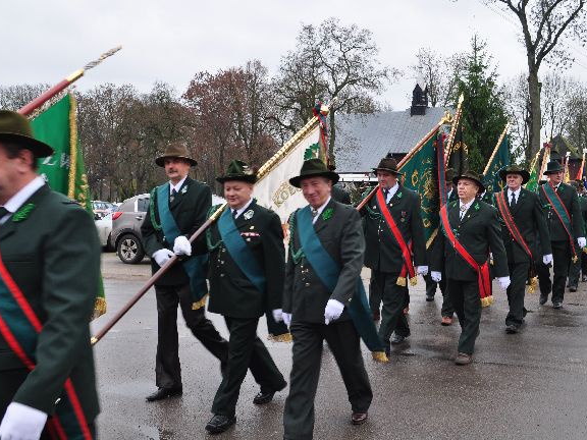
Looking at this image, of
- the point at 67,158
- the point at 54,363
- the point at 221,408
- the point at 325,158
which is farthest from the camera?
the point at 325,158

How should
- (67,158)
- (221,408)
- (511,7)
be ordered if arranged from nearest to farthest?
1. (67,158)
2. (221,408)
3. (511,7)

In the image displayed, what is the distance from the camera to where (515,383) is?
626cm

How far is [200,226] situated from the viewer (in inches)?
225

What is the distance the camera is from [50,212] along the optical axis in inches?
103

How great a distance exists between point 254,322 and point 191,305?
64 cm

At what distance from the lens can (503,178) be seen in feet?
33.2

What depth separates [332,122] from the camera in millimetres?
39136

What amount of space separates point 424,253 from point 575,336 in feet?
8.19

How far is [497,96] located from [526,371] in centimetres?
1950

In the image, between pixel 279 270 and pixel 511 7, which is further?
pixel 511 7

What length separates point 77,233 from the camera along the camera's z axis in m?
2.63

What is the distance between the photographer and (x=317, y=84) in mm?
38051

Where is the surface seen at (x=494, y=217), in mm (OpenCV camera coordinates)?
(2117, -27, 7440)

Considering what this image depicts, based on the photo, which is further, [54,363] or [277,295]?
[277,295]

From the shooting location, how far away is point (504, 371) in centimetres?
670

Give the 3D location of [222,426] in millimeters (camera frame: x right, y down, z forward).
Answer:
(-493, 1437, 4947)

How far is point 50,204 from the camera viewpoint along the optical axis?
265 cm

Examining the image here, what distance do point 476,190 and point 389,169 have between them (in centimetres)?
103

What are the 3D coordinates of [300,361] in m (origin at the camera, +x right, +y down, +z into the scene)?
(0.04, 0.92, 4.64)

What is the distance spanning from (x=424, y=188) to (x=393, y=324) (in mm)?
2631

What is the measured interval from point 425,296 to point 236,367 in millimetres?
7414

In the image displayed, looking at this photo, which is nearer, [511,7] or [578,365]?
[578,365]
